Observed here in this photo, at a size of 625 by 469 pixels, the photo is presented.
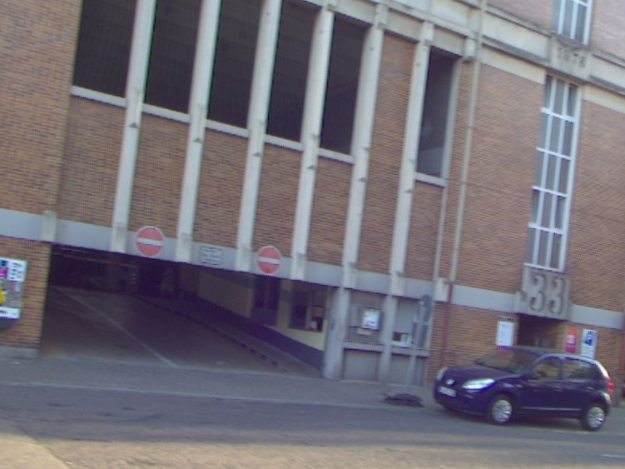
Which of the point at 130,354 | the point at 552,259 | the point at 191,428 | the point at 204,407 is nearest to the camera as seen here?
the point at 191,428

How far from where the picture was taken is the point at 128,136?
16.4m

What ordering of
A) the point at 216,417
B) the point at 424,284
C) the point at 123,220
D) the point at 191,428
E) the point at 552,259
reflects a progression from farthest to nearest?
the point at 552,259
the point at 424,284
the point at 123,220
the point at 216,417
the point at 191,428

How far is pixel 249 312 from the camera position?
23.7 metres

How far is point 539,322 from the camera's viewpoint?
22.3m

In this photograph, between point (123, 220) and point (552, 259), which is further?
point (552, 259)

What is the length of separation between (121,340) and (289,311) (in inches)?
172

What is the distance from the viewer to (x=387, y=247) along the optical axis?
63.8 ft

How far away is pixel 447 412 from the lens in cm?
1645

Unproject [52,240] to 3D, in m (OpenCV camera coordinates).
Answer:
(-4.75, 0.14, 15.56)

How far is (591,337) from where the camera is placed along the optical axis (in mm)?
22262

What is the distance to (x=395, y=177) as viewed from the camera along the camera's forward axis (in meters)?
19.6

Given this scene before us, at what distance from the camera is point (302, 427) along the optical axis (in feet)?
35.9

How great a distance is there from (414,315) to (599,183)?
686 cm

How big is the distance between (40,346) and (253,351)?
6.30 m

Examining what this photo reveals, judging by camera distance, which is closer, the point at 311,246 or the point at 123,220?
the point at 123,220

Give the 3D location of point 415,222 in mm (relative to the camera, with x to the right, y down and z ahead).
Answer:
(2519, -259, 19847)

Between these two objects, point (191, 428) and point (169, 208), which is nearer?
point (191, 428)

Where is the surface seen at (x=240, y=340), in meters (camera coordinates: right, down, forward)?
(-1.92, 2.72, 21.88)

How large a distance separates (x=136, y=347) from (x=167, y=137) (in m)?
4.78

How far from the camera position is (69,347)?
688 inches

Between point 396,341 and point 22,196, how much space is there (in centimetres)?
905

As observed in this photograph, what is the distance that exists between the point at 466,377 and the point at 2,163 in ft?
30.9
